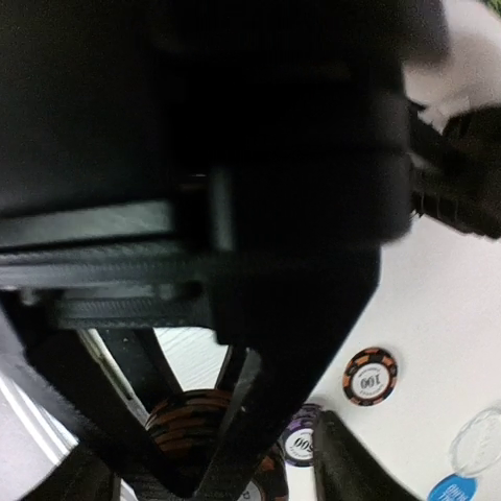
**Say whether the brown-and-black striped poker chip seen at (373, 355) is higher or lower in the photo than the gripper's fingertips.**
higher

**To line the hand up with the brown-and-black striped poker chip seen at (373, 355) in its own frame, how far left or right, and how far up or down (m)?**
0.107 m right and 0.074 m down

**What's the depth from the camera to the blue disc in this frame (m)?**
0.217 m

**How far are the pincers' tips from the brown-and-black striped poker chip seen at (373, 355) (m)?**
0.168 m

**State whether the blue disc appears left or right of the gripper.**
right

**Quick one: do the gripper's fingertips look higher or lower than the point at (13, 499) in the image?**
higher

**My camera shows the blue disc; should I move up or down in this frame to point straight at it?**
down

